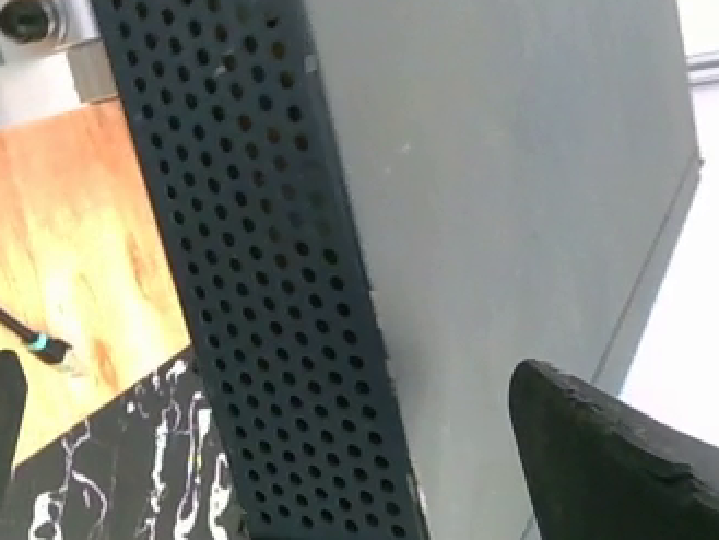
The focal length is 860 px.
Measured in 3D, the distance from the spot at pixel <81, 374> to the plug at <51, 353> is 1.2 inches.
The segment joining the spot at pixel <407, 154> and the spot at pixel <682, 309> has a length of 34.3 inches.
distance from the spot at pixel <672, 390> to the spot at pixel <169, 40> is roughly 35.5 inches
